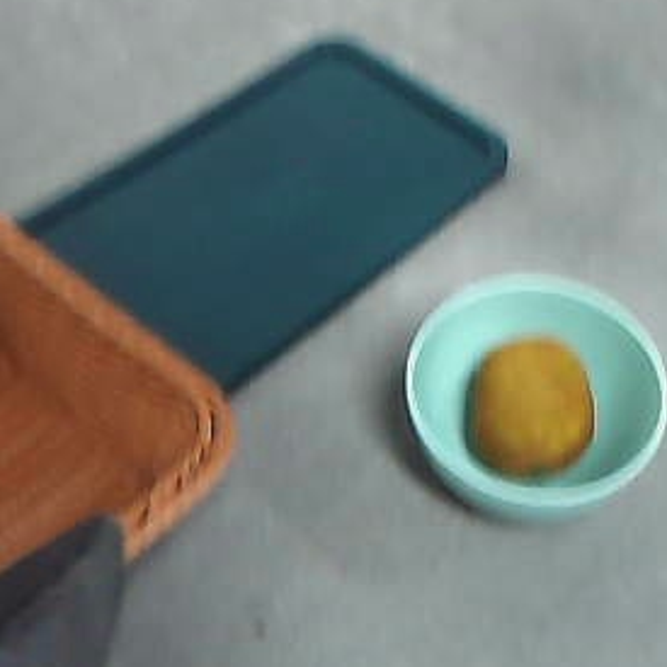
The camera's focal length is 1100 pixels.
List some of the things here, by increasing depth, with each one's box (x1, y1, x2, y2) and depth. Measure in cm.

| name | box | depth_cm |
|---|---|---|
| orange brown fruit | [468, 337, 594, 478] | 50.9 |
| mint green bowl | [405, 274, 667, 521] | 52.9 |
| dark green tray | [24, 41, 507, 390] | 61.3 |

